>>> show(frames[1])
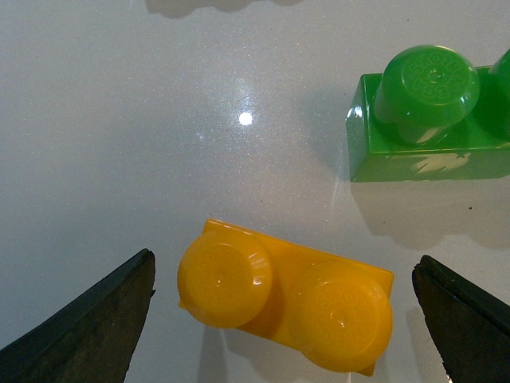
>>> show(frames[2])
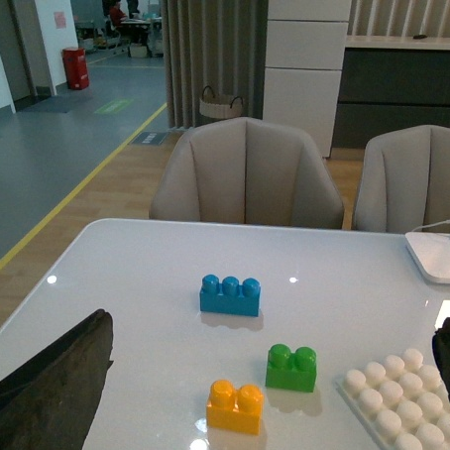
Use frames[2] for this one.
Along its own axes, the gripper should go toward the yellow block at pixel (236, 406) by one centimetre to the left and thirty-two centimetres down.
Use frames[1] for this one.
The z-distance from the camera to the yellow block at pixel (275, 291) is nine centimetres.
